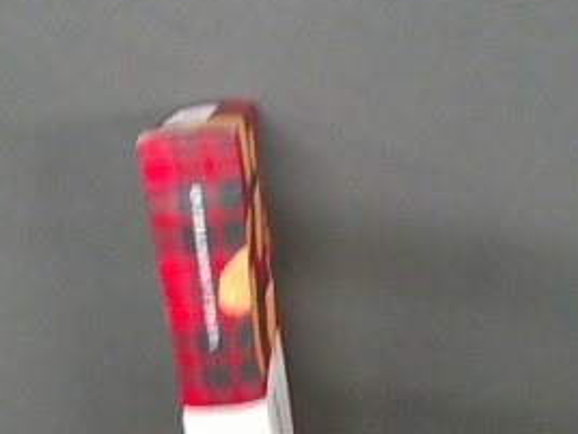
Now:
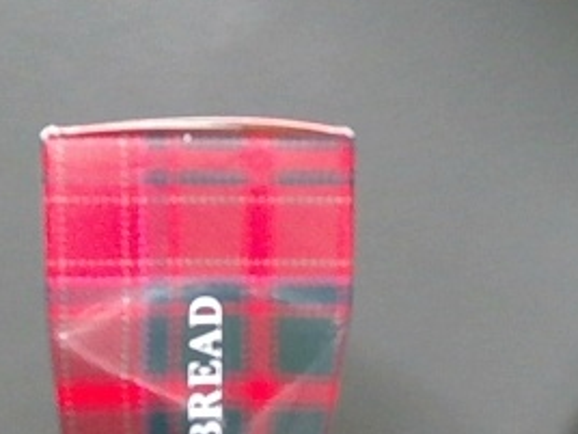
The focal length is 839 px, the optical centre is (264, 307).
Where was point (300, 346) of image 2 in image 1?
moved
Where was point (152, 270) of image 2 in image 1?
moved
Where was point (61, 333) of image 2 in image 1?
moved
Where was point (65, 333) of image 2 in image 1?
moved
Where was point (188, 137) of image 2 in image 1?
moved
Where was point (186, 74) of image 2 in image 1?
[557, 17]
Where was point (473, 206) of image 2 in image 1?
out of view
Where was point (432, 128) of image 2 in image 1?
out of view
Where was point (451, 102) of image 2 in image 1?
out of view
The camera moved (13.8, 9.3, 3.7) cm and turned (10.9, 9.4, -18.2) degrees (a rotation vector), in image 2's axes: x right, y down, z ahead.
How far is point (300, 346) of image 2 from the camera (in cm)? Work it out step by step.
Match in image 1: it moved, so can't triangulate
Depth by eye ≈ 12.0 cm
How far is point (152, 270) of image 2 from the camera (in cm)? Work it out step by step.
Match in image 1: it moved, so can't triangulate
Depth by eye ≈ 11.6 cm
